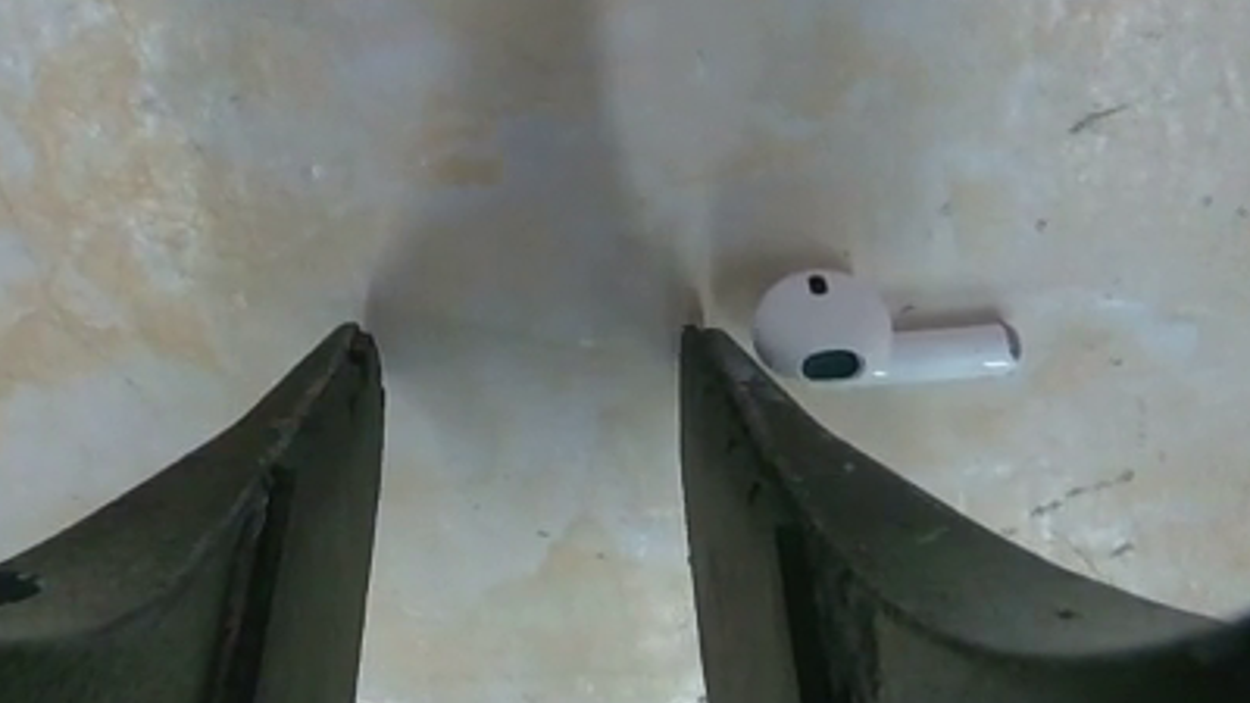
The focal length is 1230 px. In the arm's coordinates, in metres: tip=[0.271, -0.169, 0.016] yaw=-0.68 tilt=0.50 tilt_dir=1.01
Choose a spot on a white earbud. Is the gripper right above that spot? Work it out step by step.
White earbud: pixel (817, 326)
Going straight down, the gripper lands at: (535, 348)
Offset right in the picture ≈ 0.034 m
Offset up in the picture ≈ 0.006 m
Picture right, in the arm's axes = (cos(yaw), sin(yaw)) = (cos(-0.68), sin(-0.68)) = (0.778, -0.629)
Picture up, in the arm's axes = (-sin(yaw), cos(yaw)) = (0.629, 0.778)
Move = offset right * picture right + offset up * picture up = 0.034 * (0.778, -0.629) + 0.006 * (0.629, 0.778) = (0.030, -0.017) m
New position = tip + move = (0.271, -0.169) + (0.030, -0.017) = (0.301, -0.186) m
Distance to move = sqrt(0.030^2 + (-0.017)^2) = 0.034 m
Lined up (within 0.02 m)? 0.034 >= 0.02, so no
